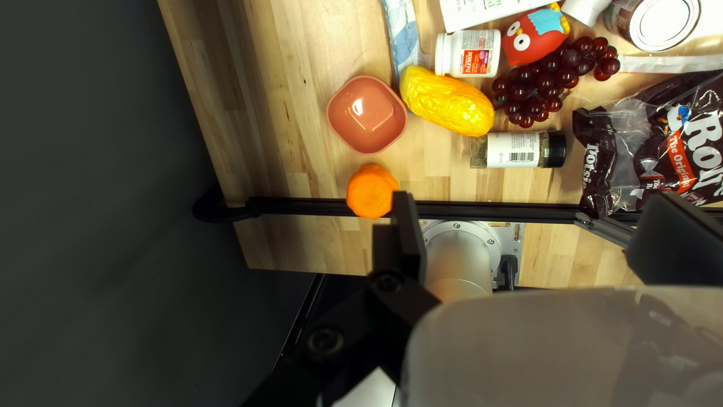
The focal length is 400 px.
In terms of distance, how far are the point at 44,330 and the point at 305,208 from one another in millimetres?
343

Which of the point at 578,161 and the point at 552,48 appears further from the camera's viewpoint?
the point at 578,161

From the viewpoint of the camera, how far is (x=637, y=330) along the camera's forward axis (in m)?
0.070

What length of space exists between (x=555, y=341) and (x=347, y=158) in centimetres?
51.8

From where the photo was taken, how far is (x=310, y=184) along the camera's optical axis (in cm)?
61.3

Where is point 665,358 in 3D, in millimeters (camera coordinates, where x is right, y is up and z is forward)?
(49, -24, 65)

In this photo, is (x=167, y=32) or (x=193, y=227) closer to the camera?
(x=167, y=32)

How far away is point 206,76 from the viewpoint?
21.78 inches

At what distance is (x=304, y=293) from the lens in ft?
3.460

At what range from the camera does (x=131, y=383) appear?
527 mm

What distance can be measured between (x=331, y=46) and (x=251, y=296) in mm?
522

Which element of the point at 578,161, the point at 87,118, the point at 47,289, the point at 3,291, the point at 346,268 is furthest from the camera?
the point at 346,268

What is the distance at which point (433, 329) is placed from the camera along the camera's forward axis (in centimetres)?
7.3

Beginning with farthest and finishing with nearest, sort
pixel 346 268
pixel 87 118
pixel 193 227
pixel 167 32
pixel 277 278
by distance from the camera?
pixel 277 278
pixel 346 268
pixel 193 227
pixel 167 32
pixel 87 118

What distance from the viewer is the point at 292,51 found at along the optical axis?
20.01 inches

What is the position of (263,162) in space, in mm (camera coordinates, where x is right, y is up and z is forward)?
(-149, 71, 612)

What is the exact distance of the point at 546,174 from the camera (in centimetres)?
52.2

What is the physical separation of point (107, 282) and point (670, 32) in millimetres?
644

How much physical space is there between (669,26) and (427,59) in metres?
0.227

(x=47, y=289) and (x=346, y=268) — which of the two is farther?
(x=346, y=268)

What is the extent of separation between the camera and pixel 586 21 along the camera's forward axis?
39.0cm

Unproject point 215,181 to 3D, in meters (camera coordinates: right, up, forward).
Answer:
(-0.251, 0.047, 0.687)

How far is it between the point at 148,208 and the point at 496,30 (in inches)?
19.34
